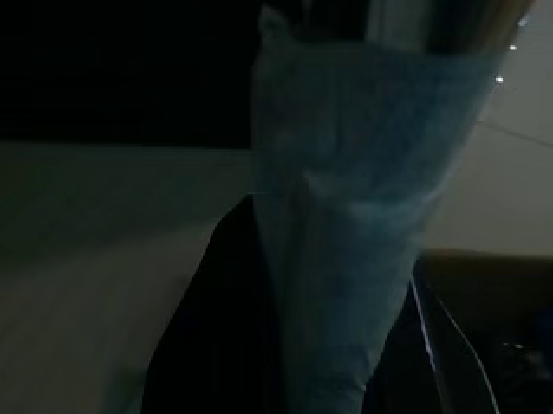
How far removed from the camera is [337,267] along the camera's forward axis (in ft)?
0.200

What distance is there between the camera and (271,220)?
0.219 feet

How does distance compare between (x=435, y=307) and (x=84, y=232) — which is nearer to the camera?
(x=435, y=307)

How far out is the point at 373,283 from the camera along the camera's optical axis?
0.203 ft

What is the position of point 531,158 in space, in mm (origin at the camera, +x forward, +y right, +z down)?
(957, 346, -67)

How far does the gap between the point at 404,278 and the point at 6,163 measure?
882mm

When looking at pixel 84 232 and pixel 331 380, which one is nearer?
pixel 331 380

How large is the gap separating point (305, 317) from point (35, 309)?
76.9cm

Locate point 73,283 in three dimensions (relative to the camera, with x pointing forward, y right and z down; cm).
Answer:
(79.3, -22.9, 8.6)

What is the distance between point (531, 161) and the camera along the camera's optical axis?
0.952 m

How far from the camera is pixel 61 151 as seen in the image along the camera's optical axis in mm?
888

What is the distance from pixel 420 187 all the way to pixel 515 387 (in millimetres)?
668

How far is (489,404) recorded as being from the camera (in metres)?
0.070

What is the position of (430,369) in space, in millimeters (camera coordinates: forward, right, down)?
(70, 15, 16)

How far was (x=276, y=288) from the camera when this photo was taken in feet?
0.225

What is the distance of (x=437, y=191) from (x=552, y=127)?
101.8 centimetres

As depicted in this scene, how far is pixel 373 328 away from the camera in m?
0.065

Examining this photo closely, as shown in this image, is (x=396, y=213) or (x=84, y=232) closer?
(x=396, y=213)

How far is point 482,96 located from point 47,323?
2.524 ft

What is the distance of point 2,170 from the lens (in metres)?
0.865
